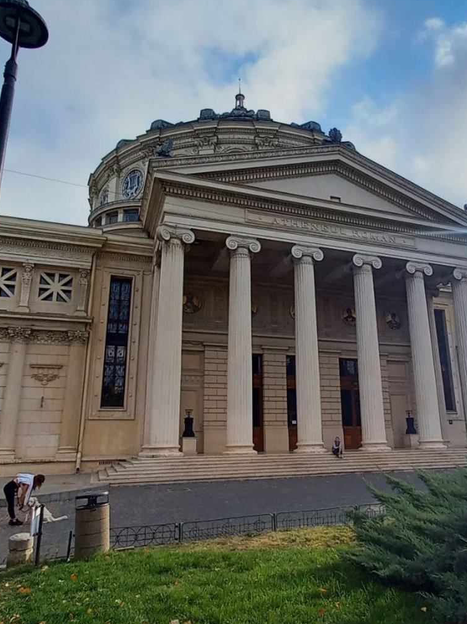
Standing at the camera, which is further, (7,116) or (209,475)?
(209,475)

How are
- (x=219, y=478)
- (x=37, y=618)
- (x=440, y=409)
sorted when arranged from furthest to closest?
(x=440, y=409) → (x=219, y=478) → (x=37, y=618)

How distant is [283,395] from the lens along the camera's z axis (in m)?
27.3

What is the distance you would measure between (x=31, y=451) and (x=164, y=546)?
1655cm

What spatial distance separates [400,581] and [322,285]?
24630 millimetres

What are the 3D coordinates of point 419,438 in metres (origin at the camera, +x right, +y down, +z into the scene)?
(9.14, 6.20, 24.35)

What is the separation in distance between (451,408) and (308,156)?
16.3 metres

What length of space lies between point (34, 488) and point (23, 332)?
12.5m

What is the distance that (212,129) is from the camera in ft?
125

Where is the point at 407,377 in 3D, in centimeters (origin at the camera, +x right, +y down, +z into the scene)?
(1053, 399, 3010)

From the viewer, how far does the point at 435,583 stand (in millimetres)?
5236

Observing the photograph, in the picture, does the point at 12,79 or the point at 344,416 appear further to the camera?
the point at 344,416

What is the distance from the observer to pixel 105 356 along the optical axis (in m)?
25.5

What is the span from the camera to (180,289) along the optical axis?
2198 centimetres

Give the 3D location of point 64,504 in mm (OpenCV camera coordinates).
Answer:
(-4682, 5418, 14789)

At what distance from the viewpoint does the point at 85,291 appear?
26.0 metres

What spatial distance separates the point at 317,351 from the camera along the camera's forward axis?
24.3 meters

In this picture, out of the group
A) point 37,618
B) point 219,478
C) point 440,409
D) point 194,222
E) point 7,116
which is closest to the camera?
point 7,116

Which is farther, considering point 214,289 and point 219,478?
point 214,289

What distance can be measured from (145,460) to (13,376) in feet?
28.4

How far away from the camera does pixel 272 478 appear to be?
722 inches

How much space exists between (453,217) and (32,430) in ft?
78.0

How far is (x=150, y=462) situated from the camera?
62.3ft
